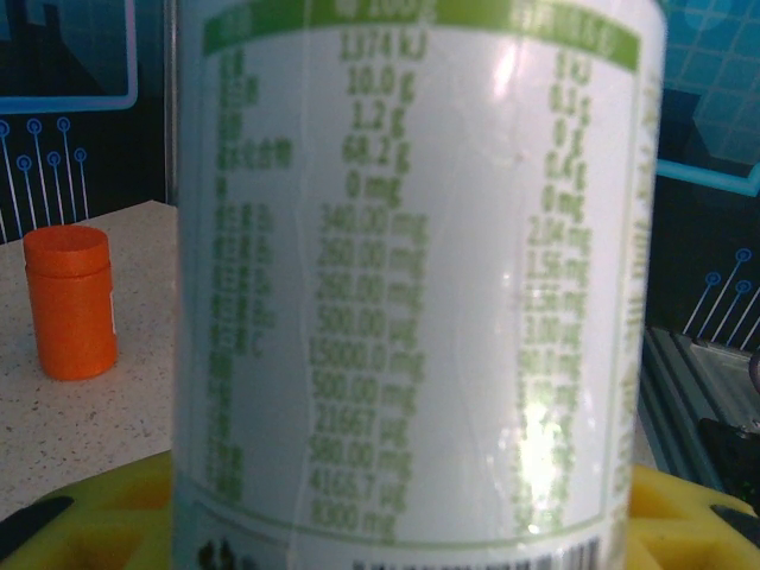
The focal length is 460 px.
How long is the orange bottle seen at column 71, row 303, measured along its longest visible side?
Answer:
The span of the orange bottle seen at column 71, row 303 along its longest direction is 118 mm.
